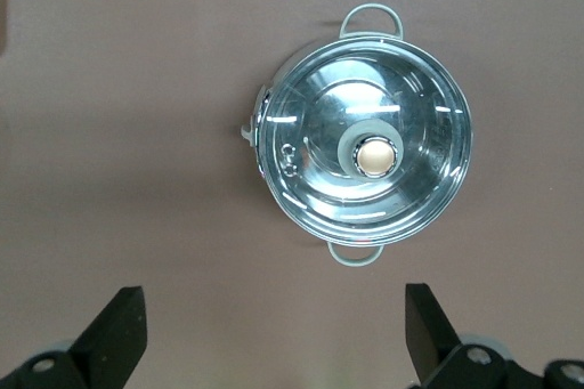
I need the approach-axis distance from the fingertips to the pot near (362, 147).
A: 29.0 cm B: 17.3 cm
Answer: A
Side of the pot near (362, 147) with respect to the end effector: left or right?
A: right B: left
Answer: A
